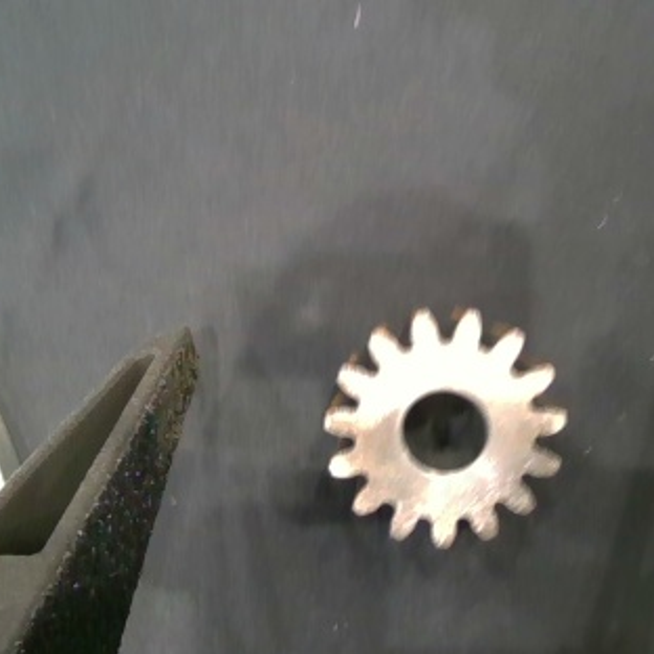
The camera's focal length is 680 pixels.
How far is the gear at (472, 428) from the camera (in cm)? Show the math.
Real span ≈ 4.2 cm
Edges: (325, 423), (553, 432)
Span in pixels = √((553 − 325)² + (432 − 423)²) = 228 px
Depth = focal length × real span ÷ span in pixels = 680 × 4.2 ÷ 228 = 12.5 cm
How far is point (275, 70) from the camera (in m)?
0.135
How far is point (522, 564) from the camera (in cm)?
14.8
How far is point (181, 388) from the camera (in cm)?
11.9
